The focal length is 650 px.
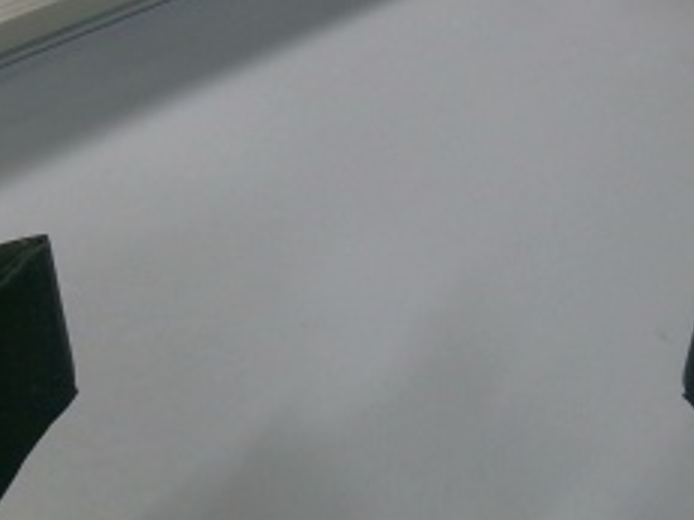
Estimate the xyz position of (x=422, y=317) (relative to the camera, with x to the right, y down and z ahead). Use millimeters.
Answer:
(19, 15, 166)

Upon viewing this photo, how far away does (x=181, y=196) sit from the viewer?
0.596 ft

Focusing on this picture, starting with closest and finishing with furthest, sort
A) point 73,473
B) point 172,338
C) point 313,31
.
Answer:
1. point 73,473
2. point 172,338
3. point 313,31

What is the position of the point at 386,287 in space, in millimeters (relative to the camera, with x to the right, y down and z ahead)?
(10, 7, 171)

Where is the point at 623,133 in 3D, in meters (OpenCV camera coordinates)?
(0.092, -0.042, 0.219)

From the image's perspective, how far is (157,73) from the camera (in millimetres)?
211

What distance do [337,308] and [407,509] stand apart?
0.05 metres

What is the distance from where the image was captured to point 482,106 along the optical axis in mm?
219

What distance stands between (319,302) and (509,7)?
0.16 m

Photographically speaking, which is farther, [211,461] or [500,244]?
[500,244]

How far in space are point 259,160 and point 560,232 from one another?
0.09m

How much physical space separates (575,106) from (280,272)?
0.403ft

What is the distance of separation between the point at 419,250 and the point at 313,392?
5.2 centimetres

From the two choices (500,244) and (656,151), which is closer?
(500,244)

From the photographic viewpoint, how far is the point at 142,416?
0.466 ft

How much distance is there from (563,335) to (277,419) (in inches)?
2.99

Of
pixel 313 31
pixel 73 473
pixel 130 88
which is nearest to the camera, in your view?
pixel 73 473

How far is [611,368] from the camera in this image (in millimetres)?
163

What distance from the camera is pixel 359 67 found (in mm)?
225

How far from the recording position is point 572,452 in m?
0.15

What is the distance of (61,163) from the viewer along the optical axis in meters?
0.18

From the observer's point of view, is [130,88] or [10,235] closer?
[10,235]

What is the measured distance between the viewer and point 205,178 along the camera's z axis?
187 millimetres
